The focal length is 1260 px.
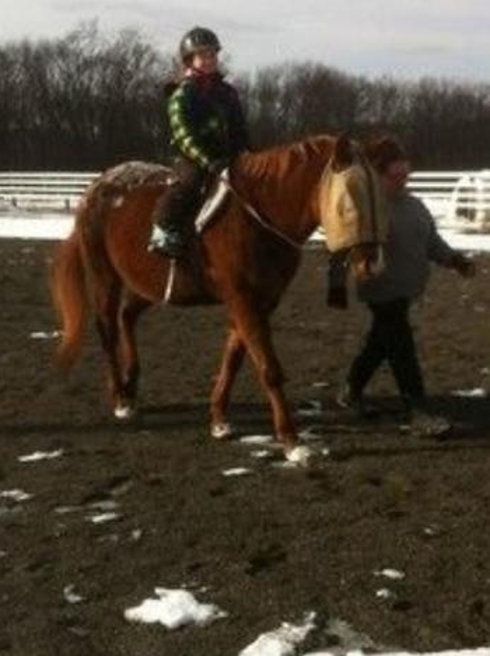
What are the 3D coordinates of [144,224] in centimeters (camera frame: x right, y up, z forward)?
(-65, 67, 809)

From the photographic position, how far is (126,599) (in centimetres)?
502

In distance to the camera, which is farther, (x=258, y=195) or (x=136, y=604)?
(x=258, y=195)

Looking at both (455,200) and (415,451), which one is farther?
(455,200)

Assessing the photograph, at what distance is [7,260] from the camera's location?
878 inches

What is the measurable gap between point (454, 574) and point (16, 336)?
799cm

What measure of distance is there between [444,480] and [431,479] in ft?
0.23

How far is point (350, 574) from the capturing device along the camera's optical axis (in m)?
5.22

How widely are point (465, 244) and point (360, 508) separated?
67.9 feet

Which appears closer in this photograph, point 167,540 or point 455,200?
point 167,540

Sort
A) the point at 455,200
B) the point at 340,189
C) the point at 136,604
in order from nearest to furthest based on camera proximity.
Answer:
the point at 136,604
the point at 340,189
the point at 455,200

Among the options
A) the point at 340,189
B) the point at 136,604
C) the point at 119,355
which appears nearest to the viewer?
the point at 136,604

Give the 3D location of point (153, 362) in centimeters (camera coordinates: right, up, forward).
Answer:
(-78, -30, 1066)

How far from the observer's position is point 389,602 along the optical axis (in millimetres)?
4893

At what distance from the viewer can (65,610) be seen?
494cm

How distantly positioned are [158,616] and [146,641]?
9.5 inches

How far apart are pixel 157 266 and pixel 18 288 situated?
9625mm

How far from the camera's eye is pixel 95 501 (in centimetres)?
639

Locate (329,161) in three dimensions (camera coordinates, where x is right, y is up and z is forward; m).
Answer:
(0.48, 0.94, 7.09)

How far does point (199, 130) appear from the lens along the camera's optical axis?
7.47m

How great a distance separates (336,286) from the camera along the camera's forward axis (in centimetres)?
718

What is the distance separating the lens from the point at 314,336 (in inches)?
477

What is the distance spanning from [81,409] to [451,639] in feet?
15.3
